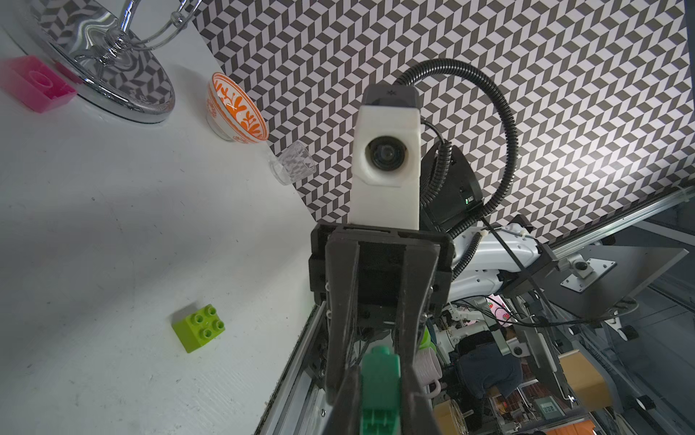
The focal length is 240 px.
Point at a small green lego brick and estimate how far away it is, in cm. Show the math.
Position in the image: (201, 327)
Endpoints: (191, 314), (208, 341)
Size in the image = sqrt((208 - 191)^2 + (341 - 314)^2) = 32 px
True size: about 3.1 cm
Depth = focal length * true size / size in the image = 240 * 3.1 / 32 = 23.2 cm
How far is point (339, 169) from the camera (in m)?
0.68
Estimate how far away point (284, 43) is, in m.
0.59
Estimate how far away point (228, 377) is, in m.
0.27
